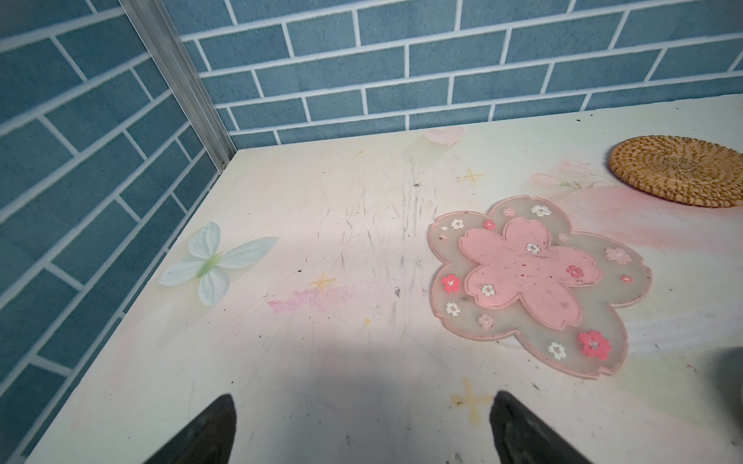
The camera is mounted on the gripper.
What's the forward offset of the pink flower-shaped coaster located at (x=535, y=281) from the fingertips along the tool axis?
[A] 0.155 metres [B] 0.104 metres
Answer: [B]
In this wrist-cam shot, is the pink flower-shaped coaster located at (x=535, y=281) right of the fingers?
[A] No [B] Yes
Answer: [B]
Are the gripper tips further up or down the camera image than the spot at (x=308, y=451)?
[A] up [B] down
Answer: [A]
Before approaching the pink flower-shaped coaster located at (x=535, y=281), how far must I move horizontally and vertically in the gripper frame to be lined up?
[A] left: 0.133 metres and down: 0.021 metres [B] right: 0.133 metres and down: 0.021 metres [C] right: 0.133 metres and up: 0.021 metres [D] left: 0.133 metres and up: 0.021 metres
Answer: [B]
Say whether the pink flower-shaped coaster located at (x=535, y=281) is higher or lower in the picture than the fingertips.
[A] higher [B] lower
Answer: [A]
